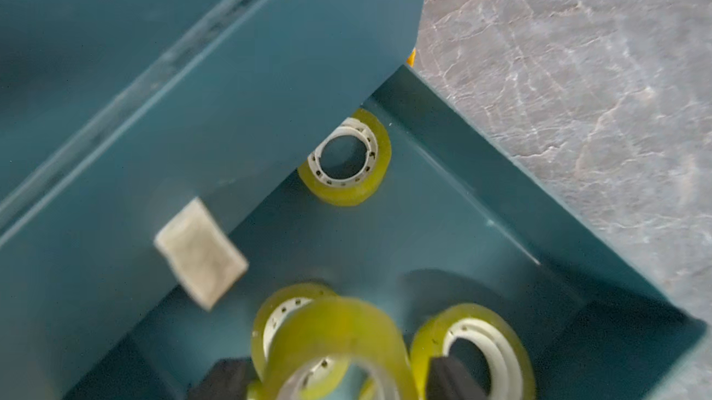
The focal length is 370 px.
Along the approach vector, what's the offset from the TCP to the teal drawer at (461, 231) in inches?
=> About 3.8 inches.
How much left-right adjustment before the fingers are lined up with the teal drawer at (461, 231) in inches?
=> Approximately 2.7 inches right.
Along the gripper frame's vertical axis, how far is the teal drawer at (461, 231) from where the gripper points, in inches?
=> The gripper should go 1.0 inches down.
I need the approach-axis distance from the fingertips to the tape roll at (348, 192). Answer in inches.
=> Approximately 4.0 inches.
